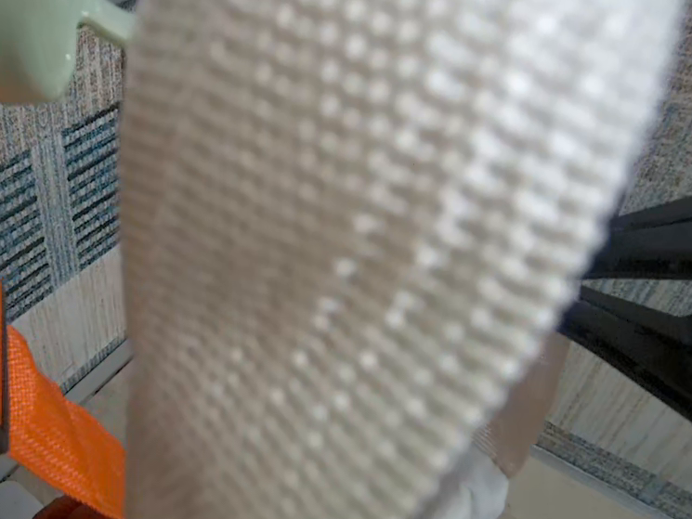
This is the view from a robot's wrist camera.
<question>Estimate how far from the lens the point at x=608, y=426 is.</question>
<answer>0.691 m</answer>
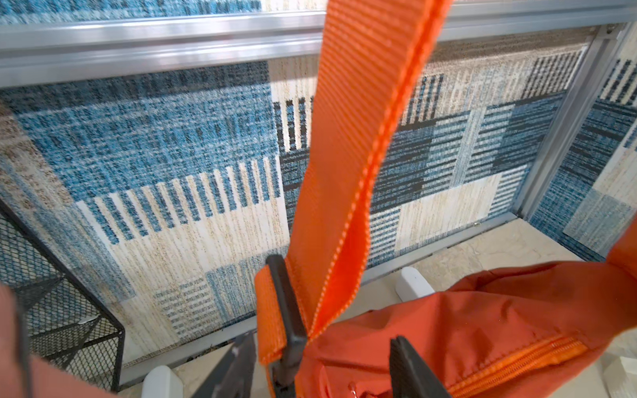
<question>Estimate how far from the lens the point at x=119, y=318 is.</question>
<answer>0.337 m</answer>
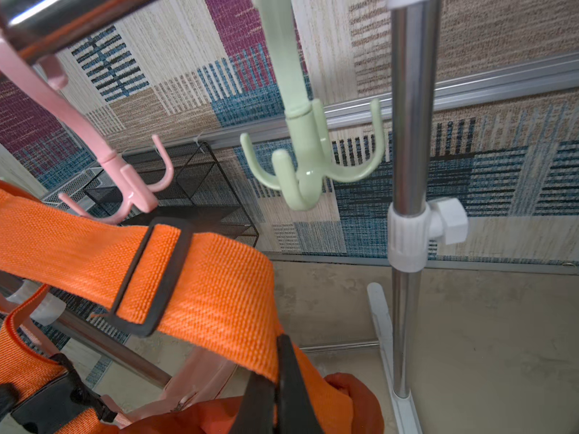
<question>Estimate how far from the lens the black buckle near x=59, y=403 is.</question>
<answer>0.191 m</answer>
